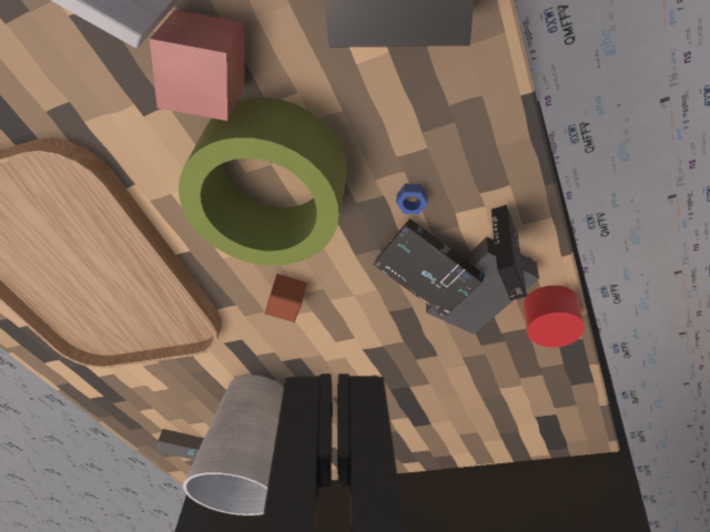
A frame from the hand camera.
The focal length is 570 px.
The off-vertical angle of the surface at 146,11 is 0°.
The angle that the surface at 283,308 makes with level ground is 0°.
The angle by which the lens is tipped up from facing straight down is 45°.
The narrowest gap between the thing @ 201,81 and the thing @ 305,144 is 0.8 cm.
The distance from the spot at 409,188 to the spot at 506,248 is 7.8 cm.
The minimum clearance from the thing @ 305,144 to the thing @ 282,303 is 5.6 cm.
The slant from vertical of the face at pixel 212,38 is 0°.
